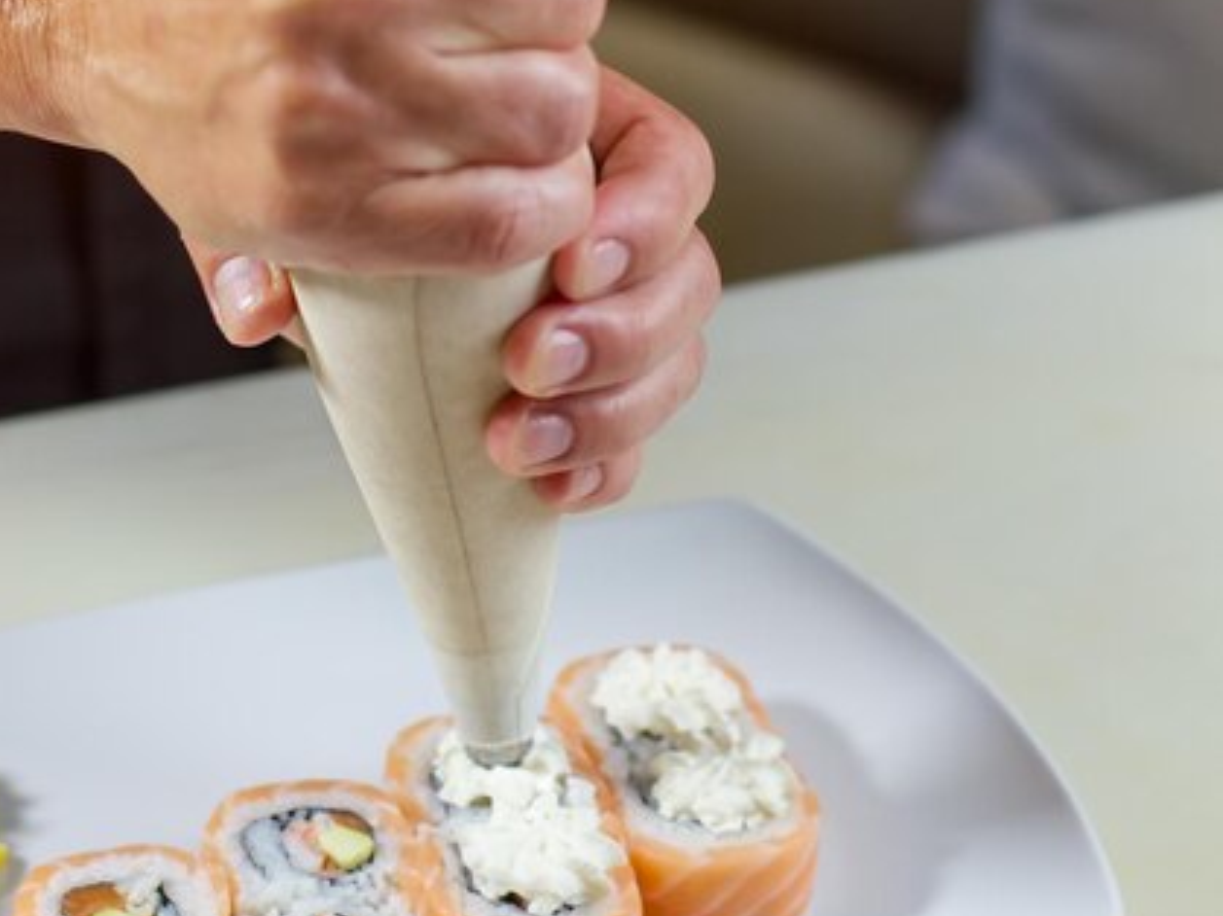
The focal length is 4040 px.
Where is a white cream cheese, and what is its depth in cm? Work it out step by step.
Position in the image: (693, 739)
Edge pixels: (614, 657), (769, 821)
Apparent span = √((769 - 614)² + (821 - 657)²) = 226 px
Physical span ≈ 4.1 cm
Depth = focal length · physical span / apparent span = 4040 · 4.1 / 226 = 73.3 cm
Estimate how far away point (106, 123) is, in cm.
61.0
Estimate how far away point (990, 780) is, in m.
0.745
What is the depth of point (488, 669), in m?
0.688
